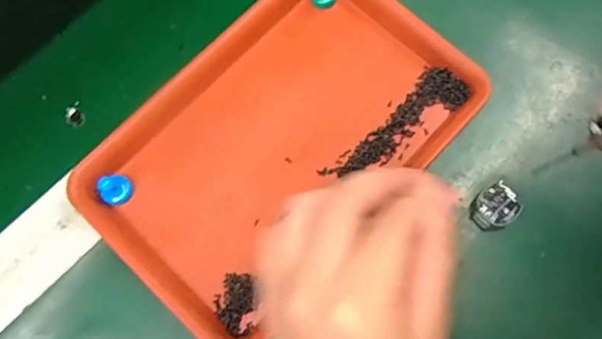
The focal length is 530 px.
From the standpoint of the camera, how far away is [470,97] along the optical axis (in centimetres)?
33.9

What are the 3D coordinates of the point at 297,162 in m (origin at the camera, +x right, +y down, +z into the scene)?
(-0.002, -0.005, 0.344)

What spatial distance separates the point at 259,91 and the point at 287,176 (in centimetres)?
6.0

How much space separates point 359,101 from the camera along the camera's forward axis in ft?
1.16

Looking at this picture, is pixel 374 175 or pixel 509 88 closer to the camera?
pixel 374 175

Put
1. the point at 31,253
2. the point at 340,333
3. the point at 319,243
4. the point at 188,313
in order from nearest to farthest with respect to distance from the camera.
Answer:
the point at 340,333
the point at 319,243
the point at 188,313
the point at 31,253

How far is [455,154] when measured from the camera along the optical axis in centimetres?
34.3

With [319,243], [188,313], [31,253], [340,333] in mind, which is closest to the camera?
[340,333]

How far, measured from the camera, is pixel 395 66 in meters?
0.36

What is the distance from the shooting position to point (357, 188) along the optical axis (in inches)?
9.89

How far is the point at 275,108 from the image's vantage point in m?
0.35

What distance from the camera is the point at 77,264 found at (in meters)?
0.34

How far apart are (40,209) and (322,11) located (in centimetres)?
22.8

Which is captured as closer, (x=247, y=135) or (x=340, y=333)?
(x=340, y=333)

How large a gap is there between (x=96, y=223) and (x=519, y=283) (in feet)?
1.43

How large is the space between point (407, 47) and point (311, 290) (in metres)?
0.20

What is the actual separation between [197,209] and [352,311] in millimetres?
156

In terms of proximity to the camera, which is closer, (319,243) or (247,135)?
(319,243)

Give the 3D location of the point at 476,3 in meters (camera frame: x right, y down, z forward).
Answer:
(0.129, -0.122, 0.380)

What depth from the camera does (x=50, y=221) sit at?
0.35 meters

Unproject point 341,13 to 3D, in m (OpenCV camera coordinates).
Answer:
(0.029, -0.110, 0.369)

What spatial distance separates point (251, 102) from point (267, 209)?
71 millimetres

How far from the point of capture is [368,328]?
213 millimetres
